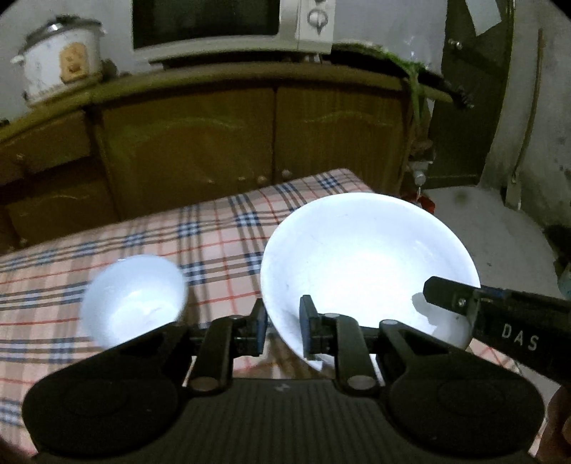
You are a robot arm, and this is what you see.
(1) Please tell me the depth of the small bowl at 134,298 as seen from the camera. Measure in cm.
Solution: 27.4 cm
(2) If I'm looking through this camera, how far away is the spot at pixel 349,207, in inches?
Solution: 7.9 in
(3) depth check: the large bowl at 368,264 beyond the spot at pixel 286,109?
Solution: nope
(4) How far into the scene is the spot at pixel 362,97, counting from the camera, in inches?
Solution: 20.1 in
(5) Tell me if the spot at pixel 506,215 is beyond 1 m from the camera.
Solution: yep
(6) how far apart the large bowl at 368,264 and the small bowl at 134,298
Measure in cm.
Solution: 25.7 cm
